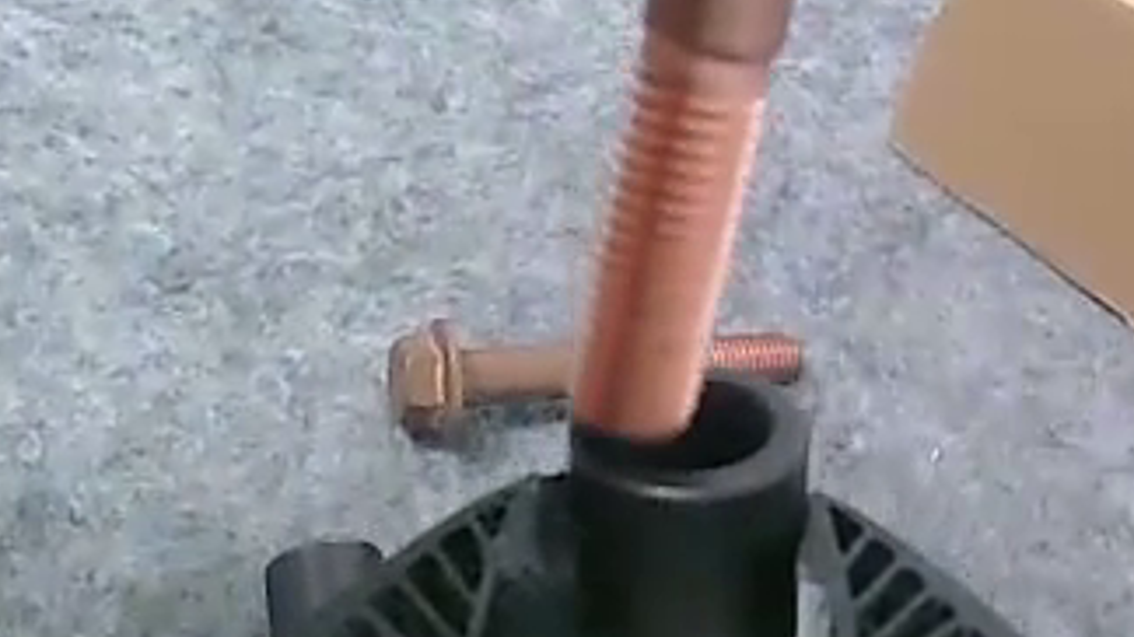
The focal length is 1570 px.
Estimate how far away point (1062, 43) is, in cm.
30.2
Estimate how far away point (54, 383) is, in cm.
25.9
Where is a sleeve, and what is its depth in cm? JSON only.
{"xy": [684, 635], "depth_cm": 12.2}
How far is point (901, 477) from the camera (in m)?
0.29
